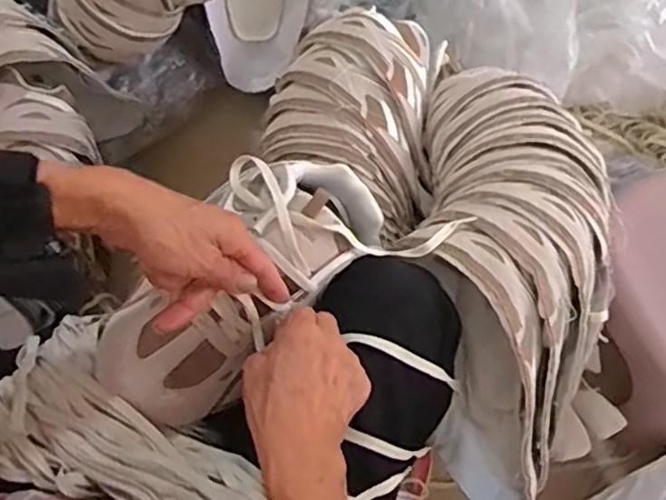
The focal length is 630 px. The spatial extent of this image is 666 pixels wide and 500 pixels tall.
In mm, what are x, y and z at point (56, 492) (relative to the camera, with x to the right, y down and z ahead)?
(-185, 162, 421)

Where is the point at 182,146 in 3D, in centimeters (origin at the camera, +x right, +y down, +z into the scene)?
(-23.0, -15.7, 96.2)

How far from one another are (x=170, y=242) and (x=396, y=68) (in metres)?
0.35

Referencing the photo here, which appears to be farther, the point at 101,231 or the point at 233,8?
the point at 233,8

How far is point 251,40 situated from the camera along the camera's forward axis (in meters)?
0.92

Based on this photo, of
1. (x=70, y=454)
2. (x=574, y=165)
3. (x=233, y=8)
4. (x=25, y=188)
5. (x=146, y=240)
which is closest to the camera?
(x=25, y=188)

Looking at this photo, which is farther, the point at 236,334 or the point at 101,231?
the point at 236,334

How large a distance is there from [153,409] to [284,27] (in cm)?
64.6

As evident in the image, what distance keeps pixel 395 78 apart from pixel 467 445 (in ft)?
1.19

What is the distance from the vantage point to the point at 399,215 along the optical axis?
61.8cm

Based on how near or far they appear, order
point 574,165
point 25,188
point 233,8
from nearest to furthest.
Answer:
point 25,188, point 574,165, point 233,8

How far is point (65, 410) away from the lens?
0.44 metres

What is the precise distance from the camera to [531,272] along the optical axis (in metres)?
0.48

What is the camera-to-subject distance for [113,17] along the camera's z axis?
0.74m

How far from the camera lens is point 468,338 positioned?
0.57 meters

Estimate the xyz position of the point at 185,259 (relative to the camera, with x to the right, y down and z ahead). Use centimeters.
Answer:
(-9.3, 0.6, 39.7)

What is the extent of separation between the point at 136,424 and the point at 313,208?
19.8cm

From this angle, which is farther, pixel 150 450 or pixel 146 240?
pixel 150 450

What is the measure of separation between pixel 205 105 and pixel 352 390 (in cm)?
63.9

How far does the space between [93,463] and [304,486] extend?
0.523ft

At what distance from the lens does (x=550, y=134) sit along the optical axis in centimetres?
61.5

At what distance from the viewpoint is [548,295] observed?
48.3 centimetres

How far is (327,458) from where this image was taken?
1.250ft
